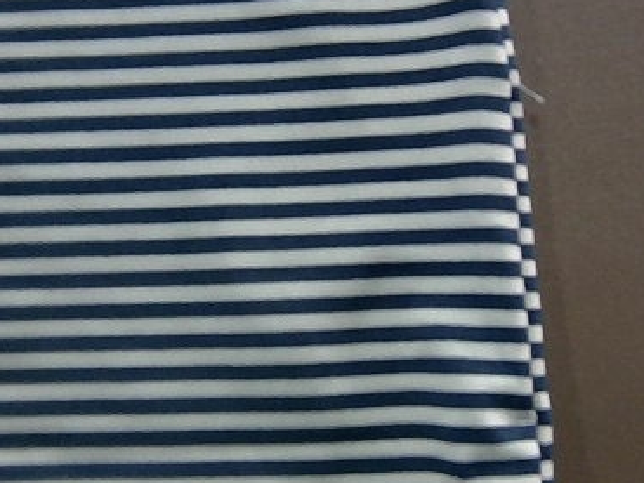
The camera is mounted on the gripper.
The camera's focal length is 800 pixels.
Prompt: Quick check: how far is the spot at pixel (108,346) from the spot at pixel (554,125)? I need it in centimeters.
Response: 10.3 centimeters.

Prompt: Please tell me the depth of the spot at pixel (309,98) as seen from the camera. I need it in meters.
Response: 0.169 meters.

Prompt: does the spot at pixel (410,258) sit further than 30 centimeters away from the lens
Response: No.

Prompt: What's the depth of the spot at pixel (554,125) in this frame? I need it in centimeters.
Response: 16.3 centimeters.

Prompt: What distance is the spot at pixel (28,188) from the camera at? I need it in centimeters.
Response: 17.6 centimeters.

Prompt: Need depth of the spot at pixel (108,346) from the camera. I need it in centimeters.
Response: 17.2 centimeters.

